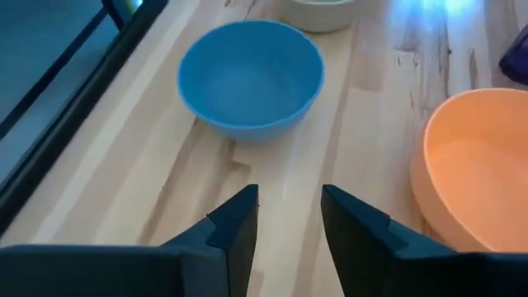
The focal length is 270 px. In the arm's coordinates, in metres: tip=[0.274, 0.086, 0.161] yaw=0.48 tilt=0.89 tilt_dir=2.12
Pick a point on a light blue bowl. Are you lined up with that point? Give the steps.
Light blue bowl: pixel (252, 69)
Spot straight below the gripper: (292, 261)
Gap right in the image ≈ -0.042 m
Gap up in the image ≈ 0.229 m
Image right, in the arm's axes = (cos(yaw), sin(yaw)) = (cos(0.48), sin(0.48)) = (0.887, 0.462)
Image up, in the arm's axes = (-sin(yaw), cos(yaw)) = (-0.462, 0.887)
Move = gap right · image right + gap up · image up = -0.042 · (0.887, 0.462) + 0.229 · (-0.462, 0.887) = (-0.143, 0.184) m
New position = tip + move = (0.274, 0.086) + (-0.143, 0.184) = (0.131, 0.270) m
Length of the move = √((-0.143)² + 0.184²) = 0.233 m
Lined up (within 0.02 m)? 0.233 ≥ 0.02, so no
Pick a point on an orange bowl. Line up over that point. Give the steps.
Orange bowl: pixel (470, 157)
Spot straight below the gripper: (292, 261)
Gap right in the image ≈ 0.197 m
Gap up in the image ≈ 0.101 m
Image right, in the arm's axes = (cos(yaw), sin(yaw)) = (cos(0.48), sin(0.48)) = (0.887, 0.462)
Image up, in the arm's axes = (-sin(yaw), cos(yaw)) = (-0.462, 0.887)
Move = gap right · image right + gap up · image up = 0.197 · (0.887, 0.462) + 0.101 · (-0.462, 0.887) = (0.128, 0.181) m
New position = tip + move = (0.274, 0.086) + (0.128, 0.181) = (0.402, 0.267) m
Length of the move = √(0.128² + 0.181²) = 0.222 m
Lined up before moving (within 0.02 m)? 0.222 ≥ 0.02, so no
